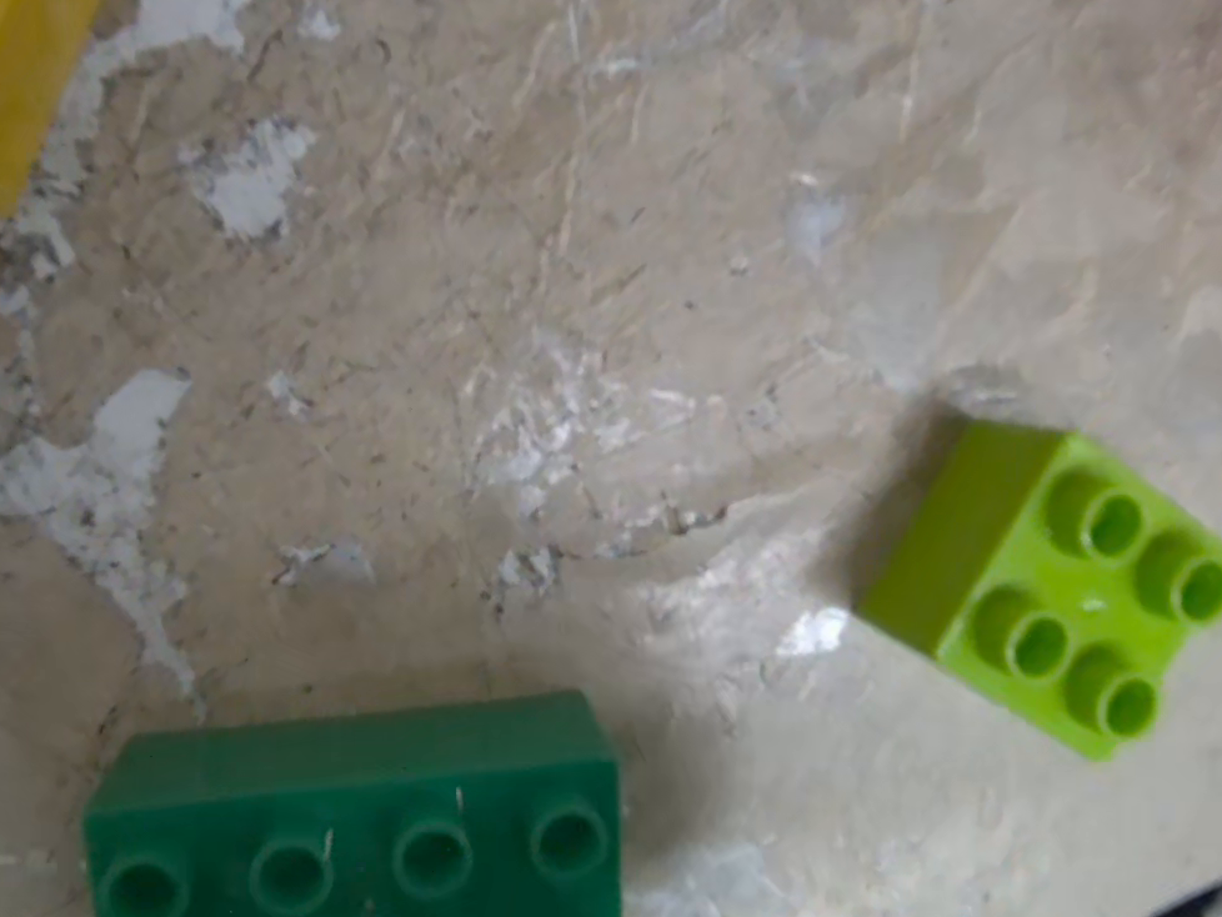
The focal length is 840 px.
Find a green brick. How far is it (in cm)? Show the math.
Location: (336, 872)
Edges: (95, 907), (619, 830)
Apparent size = √((619 - 95)² + (907 - 830)²) = 530 px
Real size ≈ 6.0 cm
Depth = focal length · real size / apparent size = 840 · 6.0 / 530 = 9.5 cm
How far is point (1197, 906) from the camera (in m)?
0.148
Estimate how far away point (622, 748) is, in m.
0.125
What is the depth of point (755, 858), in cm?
13.1
